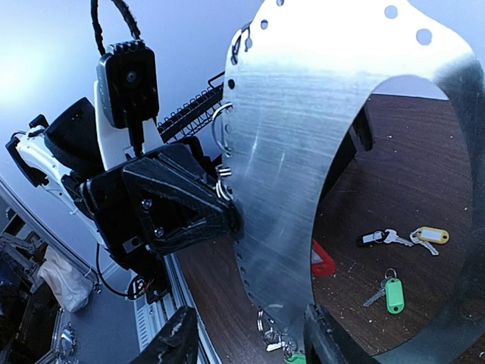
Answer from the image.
Operator: Suppose a half-photo thumbnail must exclude the silver key located at (391,238). Which half, left or right, should it show?
Robot: left
Operator: If the frame stays fixed, which way must the picture move to put the silver key located at (391,238) in the centre, right or left?
Robot: left
